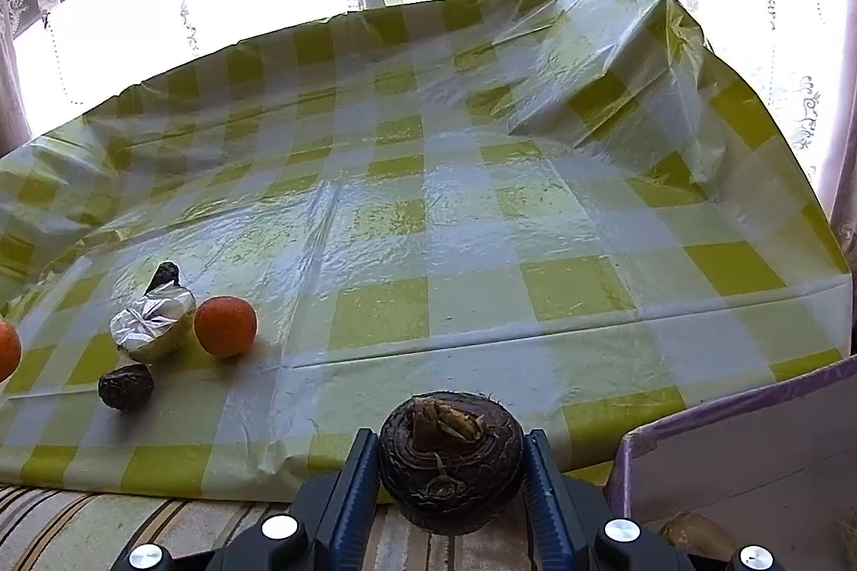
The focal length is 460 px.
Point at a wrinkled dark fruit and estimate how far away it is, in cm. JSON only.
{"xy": [448, 449], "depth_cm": 10.8}
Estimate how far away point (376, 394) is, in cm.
21.4
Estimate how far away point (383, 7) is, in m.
0.55
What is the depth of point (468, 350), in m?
0.23
